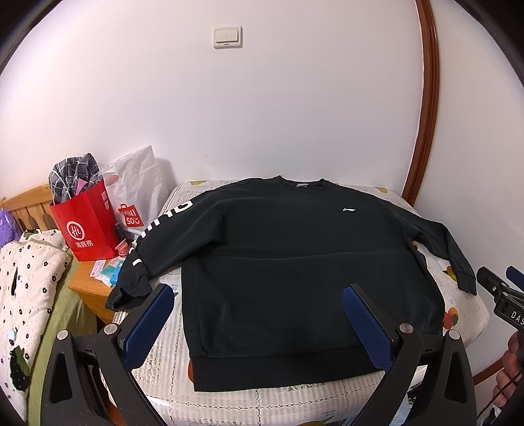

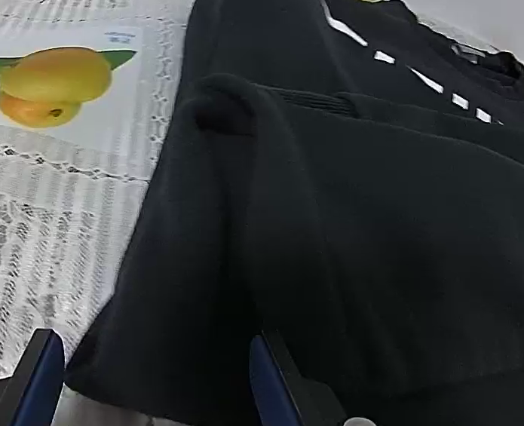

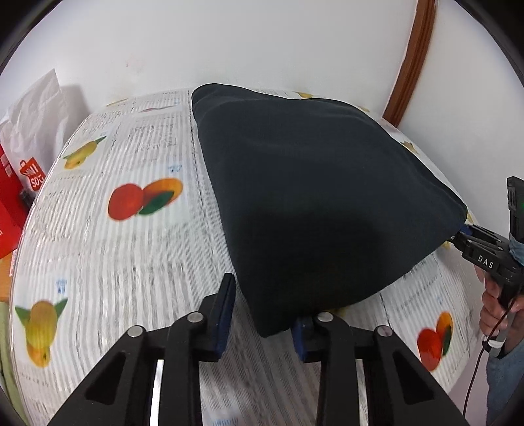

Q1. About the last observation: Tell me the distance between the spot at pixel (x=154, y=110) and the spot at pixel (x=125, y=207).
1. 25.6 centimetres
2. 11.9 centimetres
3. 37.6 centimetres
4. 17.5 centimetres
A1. 1

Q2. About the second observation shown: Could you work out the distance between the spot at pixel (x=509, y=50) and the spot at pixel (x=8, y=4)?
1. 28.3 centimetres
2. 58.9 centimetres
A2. 2

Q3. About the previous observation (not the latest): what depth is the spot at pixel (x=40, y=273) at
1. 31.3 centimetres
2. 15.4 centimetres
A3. 2

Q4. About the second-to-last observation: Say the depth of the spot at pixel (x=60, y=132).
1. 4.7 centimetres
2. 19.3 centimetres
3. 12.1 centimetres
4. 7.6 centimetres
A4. 2

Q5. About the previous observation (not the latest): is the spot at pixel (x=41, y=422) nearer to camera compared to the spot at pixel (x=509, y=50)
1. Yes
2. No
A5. 1

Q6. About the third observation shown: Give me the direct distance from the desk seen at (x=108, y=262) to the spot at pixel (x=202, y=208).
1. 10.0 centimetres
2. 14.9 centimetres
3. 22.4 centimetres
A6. 1

